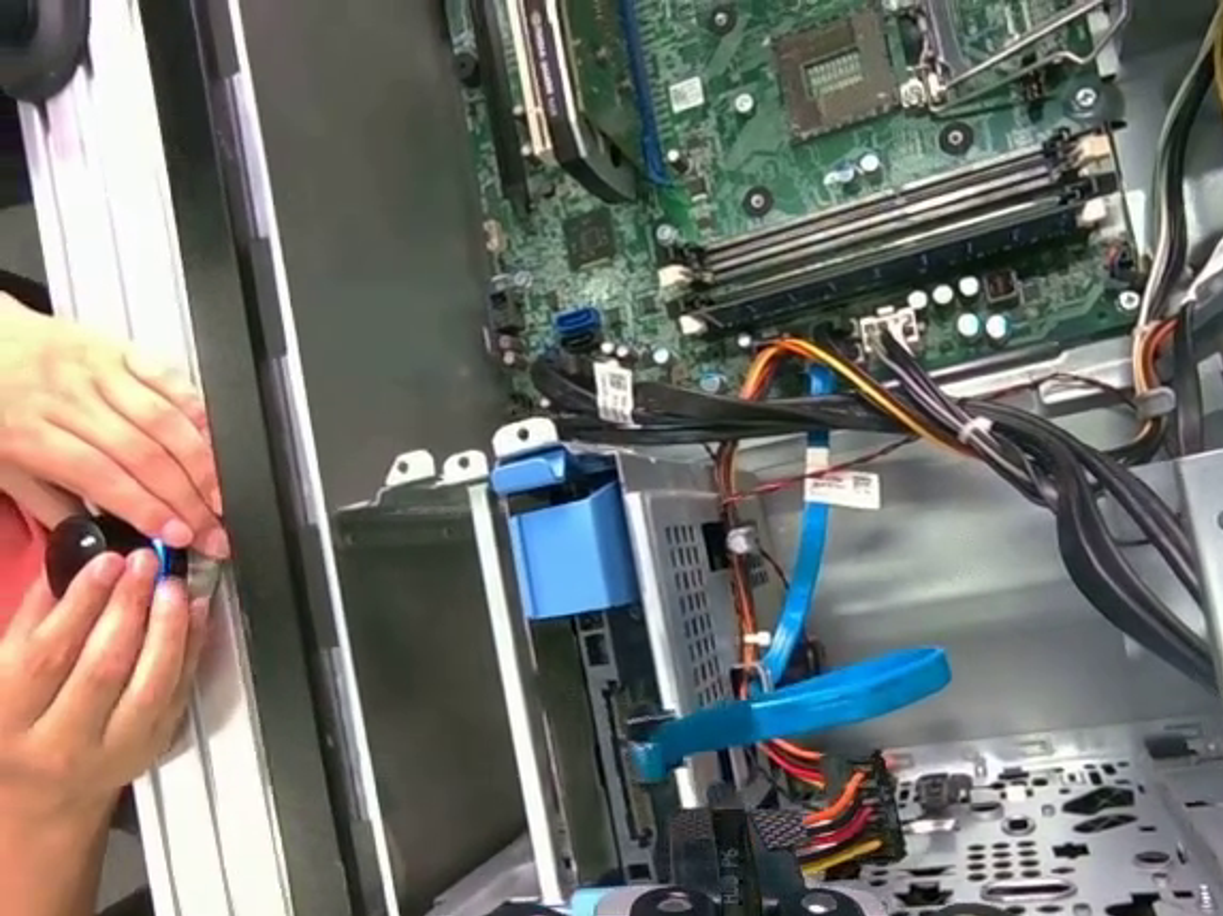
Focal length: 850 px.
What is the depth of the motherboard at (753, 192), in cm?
33.4
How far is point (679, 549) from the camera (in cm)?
23.4
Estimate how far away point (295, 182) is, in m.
0.235
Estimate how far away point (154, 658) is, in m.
0.412
